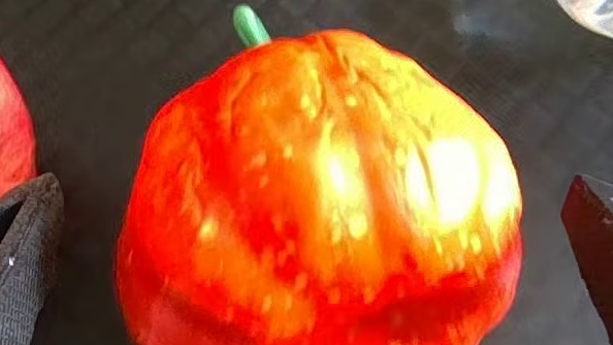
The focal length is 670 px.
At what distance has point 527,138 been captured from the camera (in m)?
0.18

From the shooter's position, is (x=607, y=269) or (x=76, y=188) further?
(x=76, y=188)

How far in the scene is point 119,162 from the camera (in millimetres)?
179

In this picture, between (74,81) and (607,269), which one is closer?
(607,269)

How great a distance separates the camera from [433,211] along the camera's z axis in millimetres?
103

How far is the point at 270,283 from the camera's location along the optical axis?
10.0 cm

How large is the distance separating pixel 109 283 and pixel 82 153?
38 millimetres

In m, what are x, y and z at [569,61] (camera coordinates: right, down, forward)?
(0.071, -0.030, 0.189)

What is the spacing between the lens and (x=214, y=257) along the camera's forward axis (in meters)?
0.10

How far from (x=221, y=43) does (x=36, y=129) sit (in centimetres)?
5.7

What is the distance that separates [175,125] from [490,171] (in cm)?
5.2

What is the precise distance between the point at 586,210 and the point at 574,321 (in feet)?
0.20

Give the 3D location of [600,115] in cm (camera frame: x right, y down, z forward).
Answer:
(7.7, -1.5, 18.3)

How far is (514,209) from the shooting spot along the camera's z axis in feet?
0.38

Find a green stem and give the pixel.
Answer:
(251, 26)

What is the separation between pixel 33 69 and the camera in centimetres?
19.0

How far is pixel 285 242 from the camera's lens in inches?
3.90
